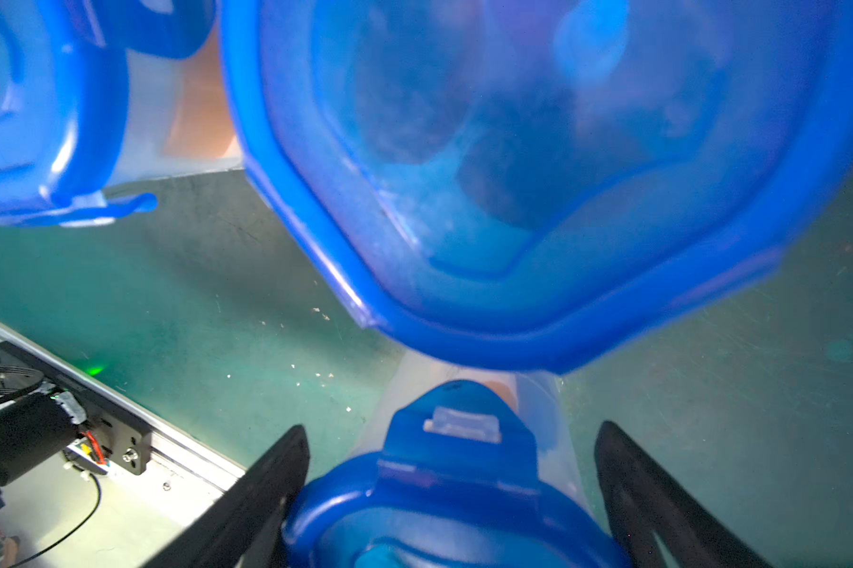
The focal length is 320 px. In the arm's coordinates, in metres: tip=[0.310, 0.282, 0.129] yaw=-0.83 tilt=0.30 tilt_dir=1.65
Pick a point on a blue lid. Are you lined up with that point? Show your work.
Blue lid: at (423, 507)
Going straight down, the gripper lands at: (446, 447)
Offset right in the picture ≈ 0.002 m
Offset up in the picture ≈ 0.009 m (as if seen from straight overhead; perspective puts the point's pixel below the landing spot)
Picture right, in the arm's axes = (cos(yaw), sin(yaw)) = (cos(-0.83), sin(-0.83)) = (0.675, -0.738)
Picture up, in the arm's axes = (-sin(yaw), cos(yaw)) = (0.738, 0.675)
Move = offset right × picture right + offset up × picture up = 0.002 × (0.675, -0.738) + 0.009 × (0.738, 0.675) = (0.008, 0.005) m
Target = tip + move = (0.310, 0.282) + (0.008, 0.005) = (0.318, 0.287) m
Distance to move = √(0.008² + 0.005²) = 0.009 m
Lined up (within 0.02 m)? 0.009 < 0.02, so yes
